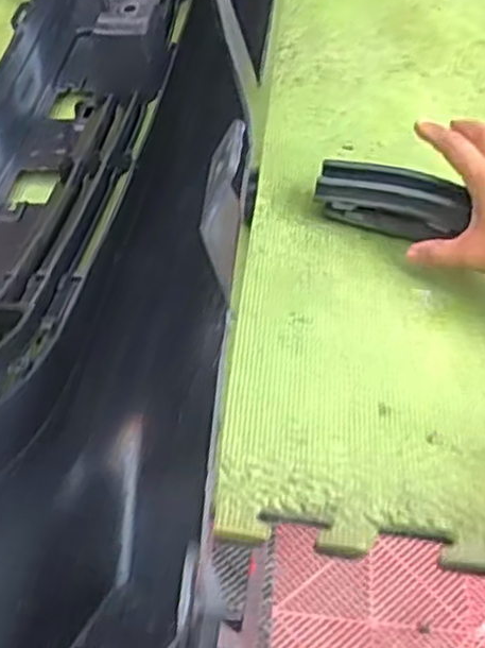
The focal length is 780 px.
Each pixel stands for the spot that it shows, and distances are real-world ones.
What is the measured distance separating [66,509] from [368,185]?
427mm

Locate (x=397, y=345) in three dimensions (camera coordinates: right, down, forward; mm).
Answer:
(126, 18, 640)

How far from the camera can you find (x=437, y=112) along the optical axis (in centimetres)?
90.0

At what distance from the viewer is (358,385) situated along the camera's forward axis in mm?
595

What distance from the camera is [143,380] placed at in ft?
1.766

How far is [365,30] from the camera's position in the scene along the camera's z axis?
96.0cm

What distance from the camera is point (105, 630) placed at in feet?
1.231

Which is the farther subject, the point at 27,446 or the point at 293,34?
the point at 293,34

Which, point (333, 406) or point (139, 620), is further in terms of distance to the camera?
point (333, 406)

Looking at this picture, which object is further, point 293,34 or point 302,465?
point 293,34

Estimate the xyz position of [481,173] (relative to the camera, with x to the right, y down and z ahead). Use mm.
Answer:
(195, -122, 654)

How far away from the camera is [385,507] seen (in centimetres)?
51.5

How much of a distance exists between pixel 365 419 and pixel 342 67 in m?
0.507

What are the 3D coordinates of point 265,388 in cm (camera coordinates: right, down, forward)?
(1.7, 4.8, 57.3)

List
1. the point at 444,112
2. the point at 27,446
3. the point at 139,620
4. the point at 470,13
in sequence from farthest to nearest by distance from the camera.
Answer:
the point at 470,13 → the point at 444,112 → the point at 27,446 → the point at 139,620

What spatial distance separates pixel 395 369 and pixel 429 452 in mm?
85

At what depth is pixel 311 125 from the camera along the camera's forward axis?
854 millimetres

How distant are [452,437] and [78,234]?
0.997 feet

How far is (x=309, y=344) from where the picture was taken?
24.31 inches

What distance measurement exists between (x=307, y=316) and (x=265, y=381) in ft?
0.292

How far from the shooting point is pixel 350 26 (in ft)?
3.155

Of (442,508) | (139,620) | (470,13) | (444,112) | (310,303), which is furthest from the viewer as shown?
(470,13)

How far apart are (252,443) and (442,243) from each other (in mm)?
255
